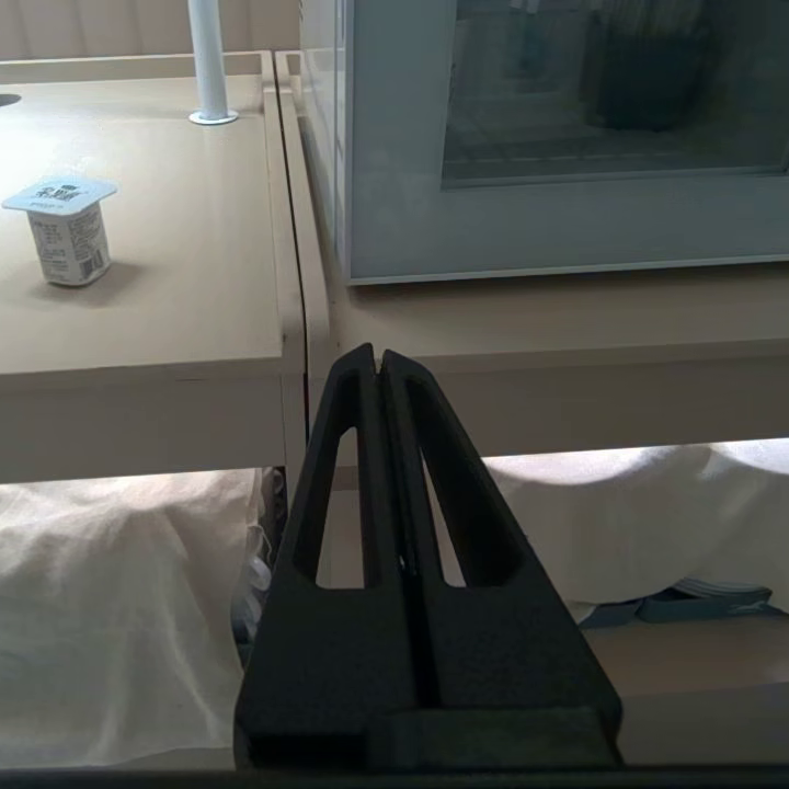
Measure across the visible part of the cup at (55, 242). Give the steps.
Physical size: about 8.0 cm
Endpoints: (52, 285), (61, 175)
Size in pixels = sqrt((61 - 52)^2 + (285 - 175)^2) = 110 px
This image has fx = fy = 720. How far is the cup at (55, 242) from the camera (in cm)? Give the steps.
Depth = focal length * physical size / size in pixels = 720 * 8.0 / 110 = 52.4 cm
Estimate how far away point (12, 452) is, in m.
0.488
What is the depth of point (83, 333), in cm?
48.2
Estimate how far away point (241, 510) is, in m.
0.767
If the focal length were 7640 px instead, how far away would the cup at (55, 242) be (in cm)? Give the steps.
Depth = focal length * physical size / size in pixels = 7640 * 8.0 / 110 = 555.6 cm
